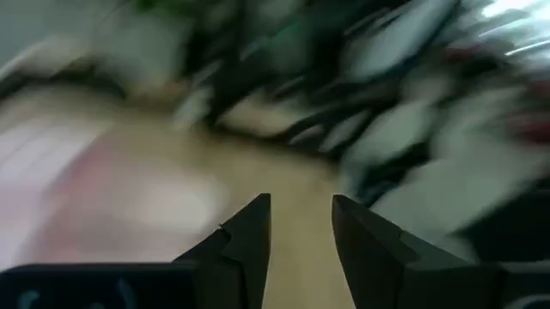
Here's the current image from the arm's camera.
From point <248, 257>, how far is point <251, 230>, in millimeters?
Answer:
Around 11 millimeters, point to point.
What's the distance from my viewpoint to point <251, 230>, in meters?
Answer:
0.074 meters.
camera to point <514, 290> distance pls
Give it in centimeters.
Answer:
I'd say 3.5 centimeters.
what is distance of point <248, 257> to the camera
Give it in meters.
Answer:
Estimated at 0.064 meters.
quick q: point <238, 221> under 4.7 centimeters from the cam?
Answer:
No
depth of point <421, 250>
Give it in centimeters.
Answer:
About 6.3 centimeters from the camera.
